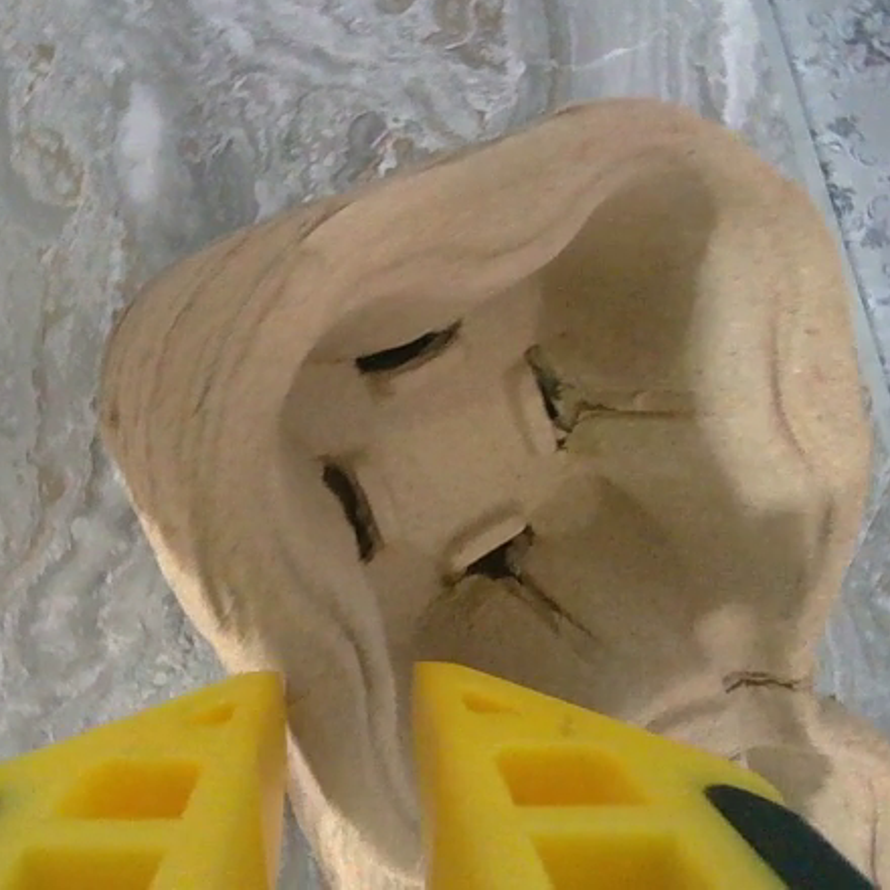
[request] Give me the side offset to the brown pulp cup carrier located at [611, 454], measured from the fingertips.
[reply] 4.6 centimeters right, more or less.
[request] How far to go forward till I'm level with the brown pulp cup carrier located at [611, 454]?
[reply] The brown pulp cup carrier located at [611, 454] is 5.1 centimeters ahead.
